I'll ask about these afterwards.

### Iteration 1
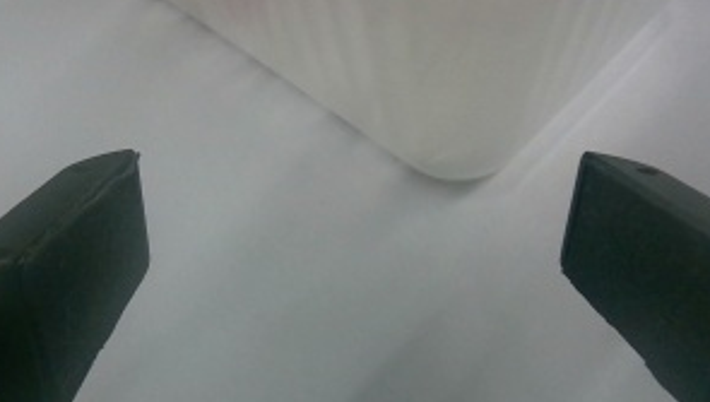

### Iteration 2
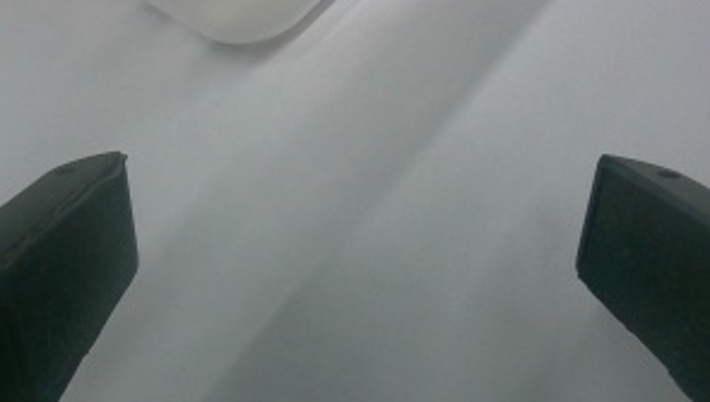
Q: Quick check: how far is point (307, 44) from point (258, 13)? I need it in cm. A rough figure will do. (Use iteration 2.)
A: 2 cm
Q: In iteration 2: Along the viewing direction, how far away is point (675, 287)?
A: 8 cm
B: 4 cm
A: A: 8 cm
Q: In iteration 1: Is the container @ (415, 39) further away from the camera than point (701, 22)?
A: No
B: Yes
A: A: No
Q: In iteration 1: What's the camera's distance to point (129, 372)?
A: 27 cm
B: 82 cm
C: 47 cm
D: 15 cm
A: D: 15 cm
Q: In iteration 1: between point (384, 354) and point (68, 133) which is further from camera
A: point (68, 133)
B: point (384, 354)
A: A: point (68, 133)
